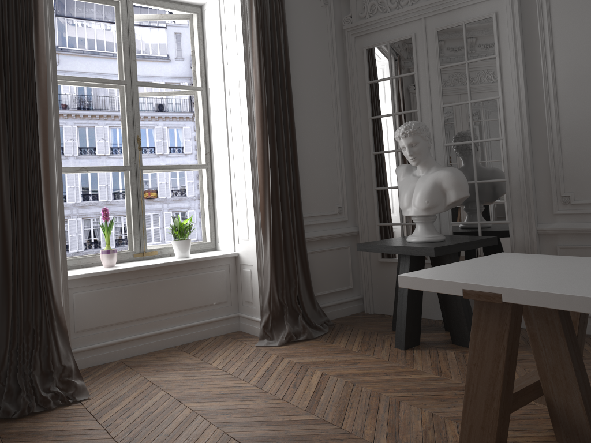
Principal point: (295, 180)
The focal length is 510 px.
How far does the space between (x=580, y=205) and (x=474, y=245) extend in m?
0.88

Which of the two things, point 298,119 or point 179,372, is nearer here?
point 179,372

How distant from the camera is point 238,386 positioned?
3.17 metres

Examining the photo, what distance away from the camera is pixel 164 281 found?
4.14 m

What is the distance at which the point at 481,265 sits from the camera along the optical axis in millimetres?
2550

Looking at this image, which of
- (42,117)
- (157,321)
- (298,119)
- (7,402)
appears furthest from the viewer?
(298,119)

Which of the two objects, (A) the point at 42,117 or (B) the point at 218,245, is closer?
(A) the point at 42,117

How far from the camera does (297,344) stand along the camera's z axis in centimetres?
397

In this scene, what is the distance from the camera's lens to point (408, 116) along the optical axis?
456 centimetres

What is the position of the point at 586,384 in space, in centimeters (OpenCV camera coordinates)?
(126, 88, 220)

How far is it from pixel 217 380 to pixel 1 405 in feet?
4.08

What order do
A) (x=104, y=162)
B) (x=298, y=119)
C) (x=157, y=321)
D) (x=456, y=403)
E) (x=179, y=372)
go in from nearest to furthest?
(x=456, y=403) → (x=179, y=372) → (x=157, y=321) → (x=298, y=119) → (x=104, y=162)

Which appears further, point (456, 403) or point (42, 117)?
point (42, 117)

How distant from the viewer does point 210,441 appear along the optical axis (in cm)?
247

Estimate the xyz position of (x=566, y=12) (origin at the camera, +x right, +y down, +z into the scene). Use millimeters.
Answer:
(2034, -1260, 3830)

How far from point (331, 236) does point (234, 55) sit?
185cm

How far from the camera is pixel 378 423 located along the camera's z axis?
8.35 ft

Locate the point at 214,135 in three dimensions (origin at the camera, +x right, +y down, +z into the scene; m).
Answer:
(-0.76, -0.41, 4.75)

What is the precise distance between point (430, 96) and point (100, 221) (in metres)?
4.77

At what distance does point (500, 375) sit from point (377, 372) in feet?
4.11

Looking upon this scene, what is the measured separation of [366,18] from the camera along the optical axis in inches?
188

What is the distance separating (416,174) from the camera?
3.96m

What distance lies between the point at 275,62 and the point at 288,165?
895 mm
